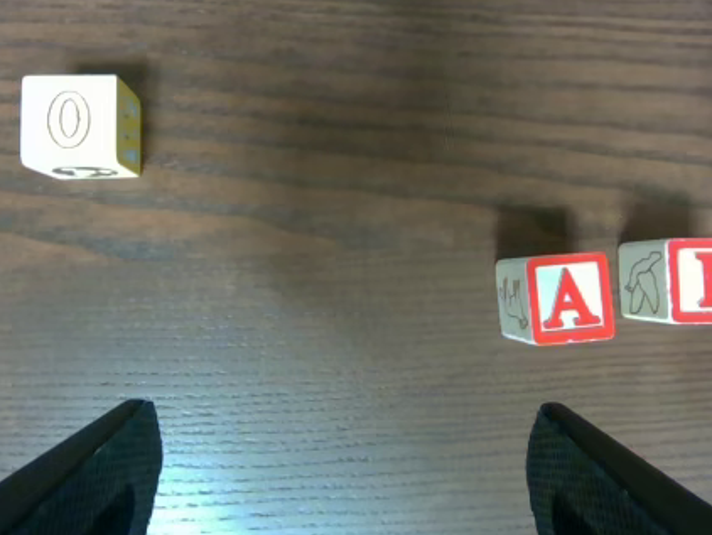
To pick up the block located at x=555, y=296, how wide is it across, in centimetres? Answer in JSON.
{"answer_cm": 3.8}

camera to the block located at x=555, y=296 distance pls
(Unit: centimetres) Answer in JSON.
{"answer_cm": 18.6}

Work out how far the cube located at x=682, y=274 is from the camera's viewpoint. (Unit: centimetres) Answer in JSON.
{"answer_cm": 19.0}

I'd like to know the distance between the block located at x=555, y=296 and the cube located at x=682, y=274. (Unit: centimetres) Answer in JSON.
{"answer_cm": 4.7}

